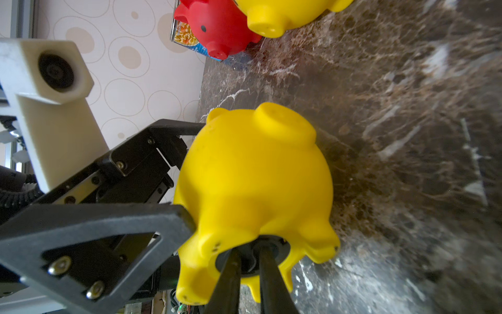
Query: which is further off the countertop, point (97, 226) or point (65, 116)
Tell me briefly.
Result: It's point (65, 116).
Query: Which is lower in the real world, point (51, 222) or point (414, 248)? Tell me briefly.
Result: It's point (414, 248).
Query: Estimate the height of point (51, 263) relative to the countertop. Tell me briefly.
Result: It's 151mm up.
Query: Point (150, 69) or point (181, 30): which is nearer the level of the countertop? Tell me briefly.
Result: It's point (181, 30).
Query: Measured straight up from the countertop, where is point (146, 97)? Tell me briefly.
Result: Its height is 152mm.
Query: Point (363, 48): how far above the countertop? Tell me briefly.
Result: It's 0mm up.
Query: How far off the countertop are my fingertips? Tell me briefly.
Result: The tips are 65mm up.
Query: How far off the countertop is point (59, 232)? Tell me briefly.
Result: It's 148mm up.
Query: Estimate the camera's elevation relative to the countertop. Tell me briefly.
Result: It's 118mm up.
